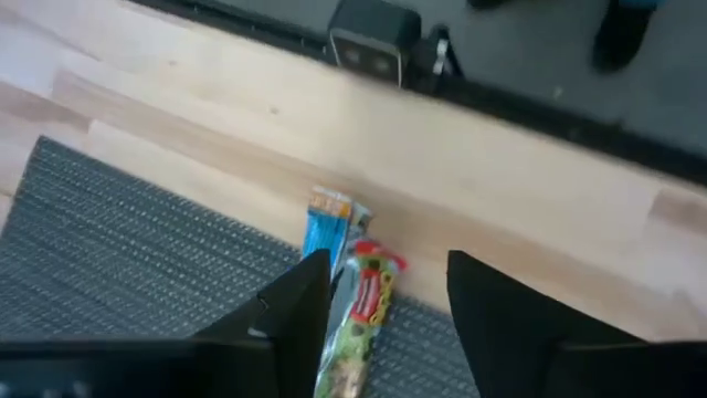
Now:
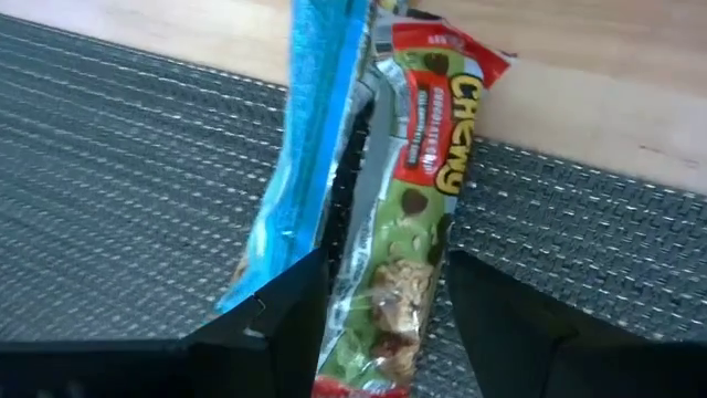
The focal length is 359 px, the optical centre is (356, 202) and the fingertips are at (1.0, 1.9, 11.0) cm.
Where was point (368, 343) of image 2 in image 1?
out of view
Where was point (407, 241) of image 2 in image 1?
[352, 348]
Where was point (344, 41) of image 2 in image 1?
[332, 244]
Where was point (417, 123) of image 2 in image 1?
[362, 293]
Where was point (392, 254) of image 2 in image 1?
[344, 354]
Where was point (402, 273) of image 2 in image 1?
[348, 365]
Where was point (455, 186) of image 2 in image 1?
[378, 324]
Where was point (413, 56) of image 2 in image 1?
[364, 260]
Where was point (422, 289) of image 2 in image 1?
[359, 374]
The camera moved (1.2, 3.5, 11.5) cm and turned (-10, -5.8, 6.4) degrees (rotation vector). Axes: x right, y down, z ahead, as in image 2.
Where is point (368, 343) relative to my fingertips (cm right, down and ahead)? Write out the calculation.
Match in image 1: out of view, so can't triangulate
Estimated depth: about 11.6 cm
Right of the camera = (x - centre x) * depth / focal length = (368 - 356) * 11.6 / 359 = 0.4 cm
Down from the camera = (y - centre y) * depth / focal length = (343 - 202) * 11.6 / 359 = 4.6 cm
Offset = (right, down, depth) - fingertips = (0.4, 4.6, 11.6) - (1.0, 1.9, 11.0) = (-0.6, 2.7, 0.6) cm
Would the fingertips close on that exact spot? no
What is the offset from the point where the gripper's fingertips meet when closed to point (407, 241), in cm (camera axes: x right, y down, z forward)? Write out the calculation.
Match in image 1: (352, 348)
Lens distortion: small
Without the rotation = (352, 348) rotated by (10, 5.8, -6.4) degrees = (400, 277)
Disparity in y = 277 - 241 = 36 px
Pixels from centre = 277 - 202 = 75 px
Depth = (focal length * move down - pixels from centre * move ahead) / disparity = (359 * 3.5 - 75 * 11.5) / 36 = (1256.5 - 862.5) / 36 = 394 / 36 = 10.9 cm
Right of the camera = (x - centre x) * depth / focal length = (407 - 356) * 10.9 / 359 = 1.5 cm
Down from the camera = (y - centre y) * depth / focal length = (241 - 202) * 10.9 / 359 = 1.2 cm
Offset = (right, down, depth) - fingertips = (1.5, 1.2, 10.9) - (1.0, 1.9, 11.0) = (0.5, -0.7, -0.1) cm
Would the fingertips close on that exact spot? yes
